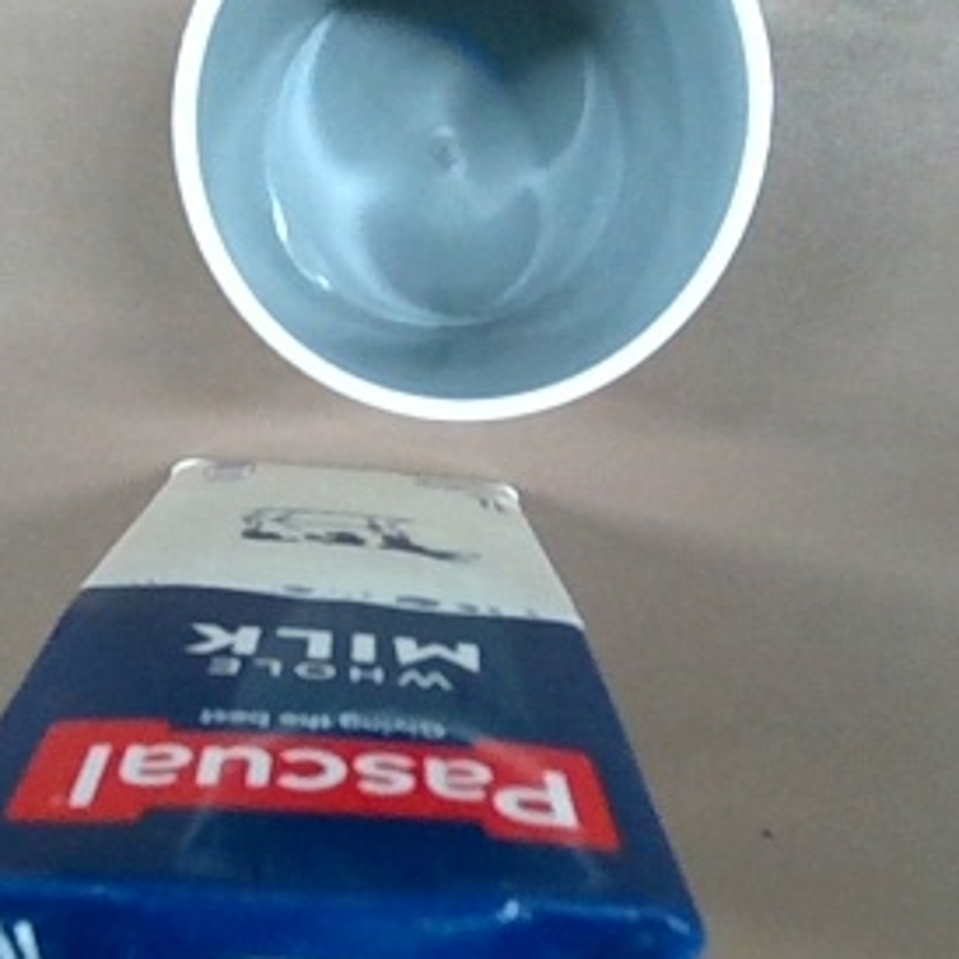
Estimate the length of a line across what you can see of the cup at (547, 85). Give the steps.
Actual size ~ 7.8 cm
Edge pixels: (196, 7), (766, 134)
Size in pixels = sqrt((766 - 196)**2 + (134 - 7)**2) = 584 px
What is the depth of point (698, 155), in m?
0.210
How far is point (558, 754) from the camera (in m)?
0.142
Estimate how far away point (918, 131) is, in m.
0.274
